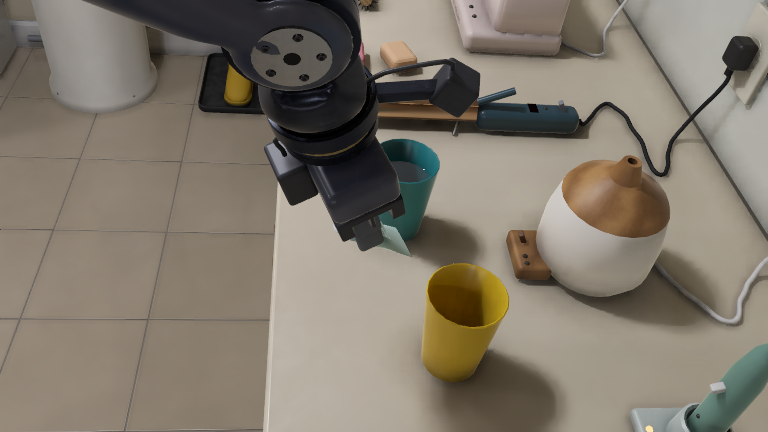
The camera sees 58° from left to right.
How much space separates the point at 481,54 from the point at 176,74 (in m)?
1.704

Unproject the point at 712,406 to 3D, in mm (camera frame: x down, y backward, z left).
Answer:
(153, -557, -264)

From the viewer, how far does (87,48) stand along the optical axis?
2.133 m

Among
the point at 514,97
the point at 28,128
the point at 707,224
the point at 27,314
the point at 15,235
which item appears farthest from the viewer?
the point at 28,128

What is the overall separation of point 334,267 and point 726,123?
56.4cm

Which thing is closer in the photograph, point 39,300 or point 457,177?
point 457,177

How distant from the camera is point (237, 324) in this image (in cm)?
174.5

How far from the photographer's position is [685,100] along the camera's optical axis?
101.0cm

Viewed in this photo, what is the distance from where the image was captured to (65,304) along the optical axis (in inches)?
68.33

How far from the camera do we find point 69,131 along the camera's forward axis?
2205mm

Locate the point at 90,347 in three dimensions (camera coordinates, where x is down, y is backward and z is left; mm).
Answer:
(314, -1655, 702)

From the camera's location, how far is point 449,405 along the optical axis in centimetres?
62.1

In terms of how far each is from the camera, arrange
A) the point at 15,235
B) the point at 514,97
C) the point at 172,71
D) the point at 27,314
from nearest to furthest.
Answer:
the point at 514,97
the point at 27,314
the point at 15,235
the point at 172,71

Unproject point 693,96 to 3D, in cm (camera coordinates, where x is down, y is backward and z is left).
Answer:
(-17.1, -99.0, -44.2)

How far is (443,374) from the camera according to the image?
63.0 centimetres

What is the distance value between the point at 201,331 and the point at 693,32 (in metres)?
1.278

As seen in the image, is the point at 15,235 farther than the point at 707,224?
Yes

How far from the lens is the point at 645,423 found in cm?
61.4

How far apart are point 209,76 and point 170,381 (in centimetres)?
125.3

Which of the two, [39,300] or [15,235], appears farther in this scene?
[15,235]

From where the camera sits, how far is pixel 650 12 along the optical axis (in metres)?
1.119

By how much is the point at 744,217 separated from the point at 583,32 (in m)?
0.436

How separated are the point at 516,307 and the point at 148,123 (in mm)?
1851
